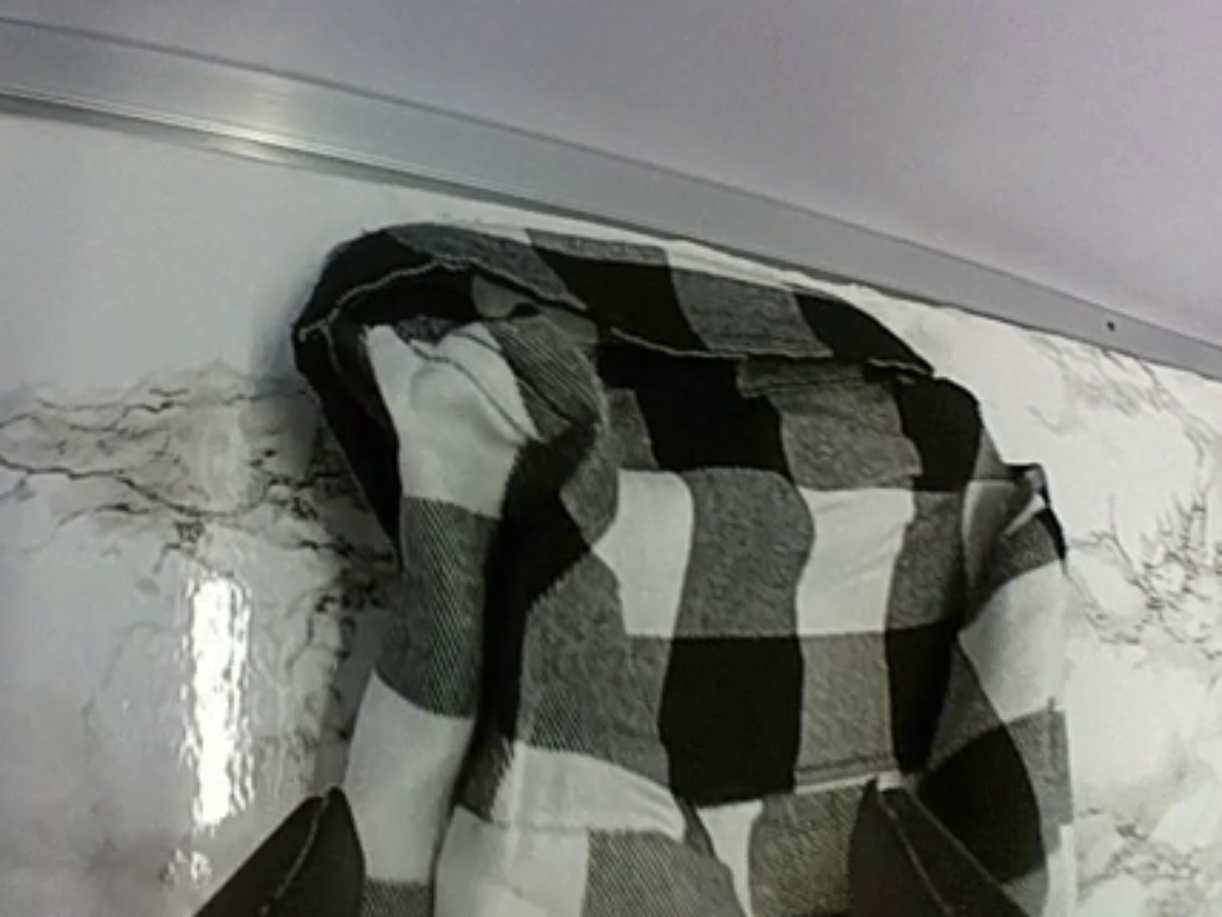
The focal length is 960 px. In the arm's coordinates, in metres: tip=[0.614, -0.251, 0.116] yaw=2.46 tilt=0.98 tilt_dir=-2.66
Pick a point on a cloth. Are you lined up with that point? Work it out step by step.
Cloth: at (735, 581)
Spot straight below the gripper: (394, 812)
Offset right in the image ≈ 0.078 m
Offset up in the image ≈ 0.049 m
Image right, in the arm's axes = (cos(yaw), sin(yaw)) = (cos(2.46), sin(2.46)) = (-0.777, 0.630)
Image up, in the arm's axes = (-sin(yaw), cos(yaw)) = (-0.630, -0.777)
Move = offset right * image right + offset up * image up = 0.078 * (-0.777, 0.630) + 0.049 * (-0.630, -0.777) = (-0.091, 0.011) m
New position = tip + move = (0.614, -0.251) + (-0.091, 0.011) = (0.523, -0.240) m
Distance to move = sqrt((-0.091)^2 + 0.011^2) = 0.092 m
Lined up (within 0.02 m)? 0.092 >= 0.02, so no
